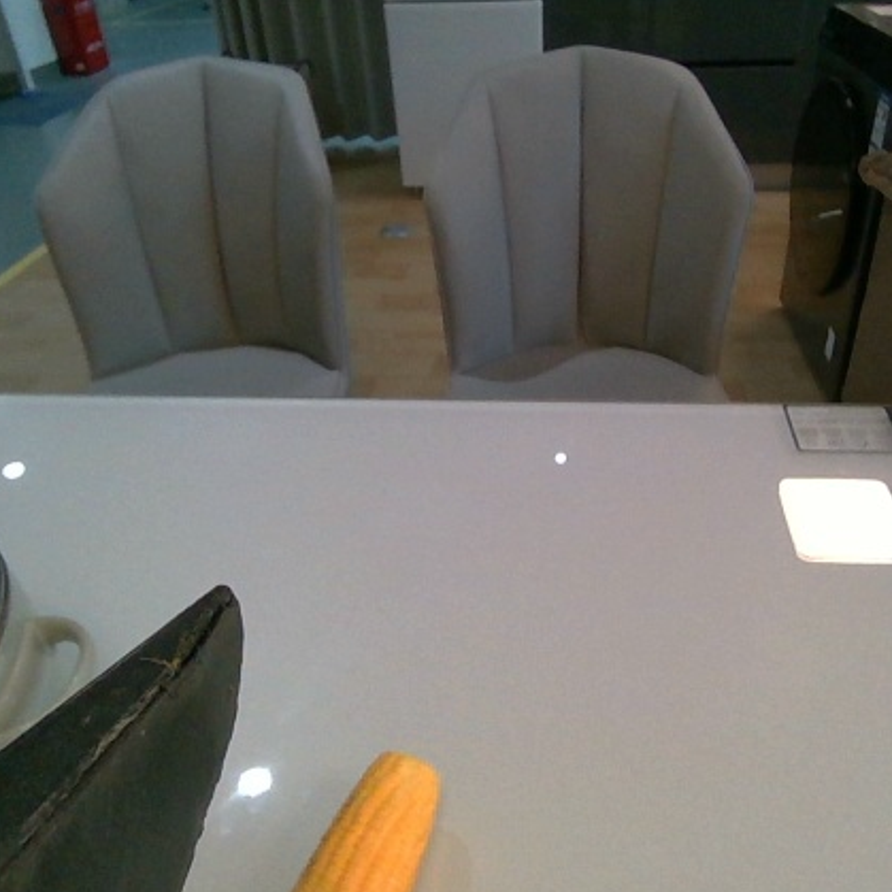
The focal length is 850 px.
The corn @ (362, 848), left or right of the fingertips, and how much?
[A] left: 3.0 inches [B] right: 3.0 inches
A
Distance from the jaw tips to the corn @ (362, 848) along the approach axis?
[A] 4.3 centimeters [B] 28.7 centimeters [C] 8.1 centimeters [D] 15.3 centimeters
D
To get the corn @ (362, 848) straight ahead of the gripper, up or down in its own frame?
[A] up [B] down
B
